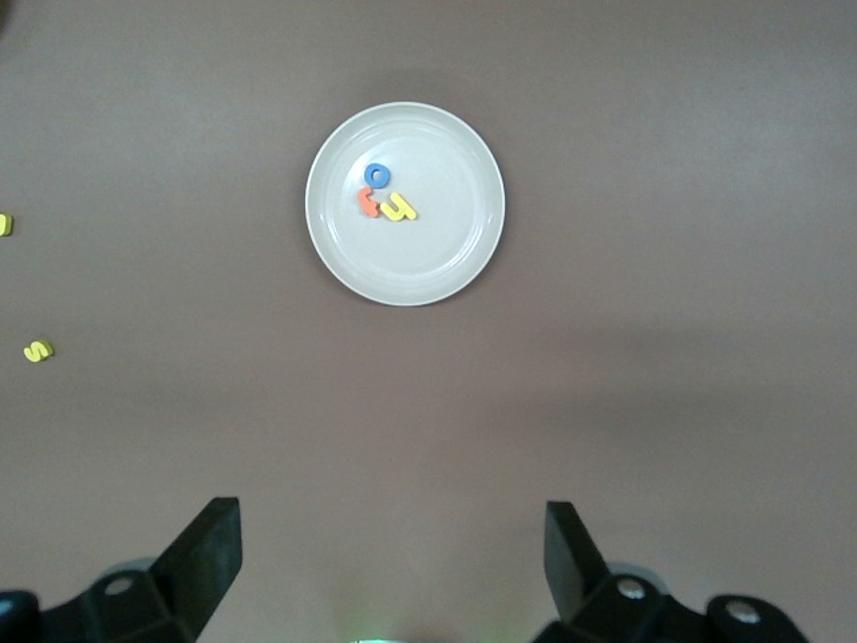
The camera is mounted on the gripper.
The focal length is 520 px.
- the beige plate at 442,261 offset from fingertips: right: 3 cm, up: 8 cm, forward: 39 cm
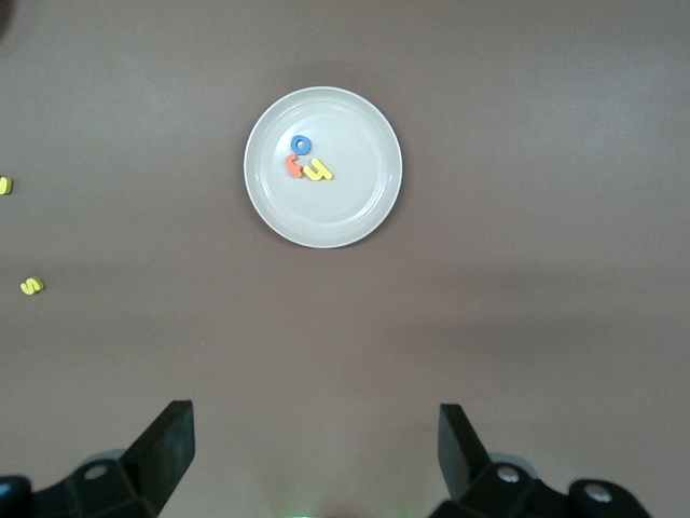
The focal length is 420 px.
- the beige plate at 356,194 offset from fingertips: right: 3 cm, up: 10 cm, forward: 40 cm
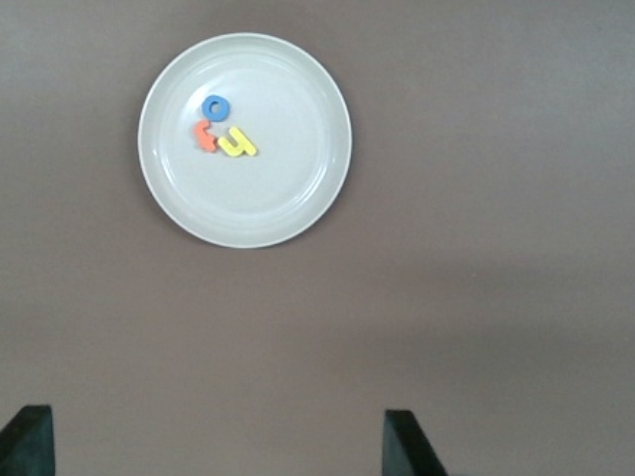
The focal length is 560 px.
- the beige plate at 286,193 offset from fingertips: right: 4 cm, up: 4 cm, forward: 39 cm
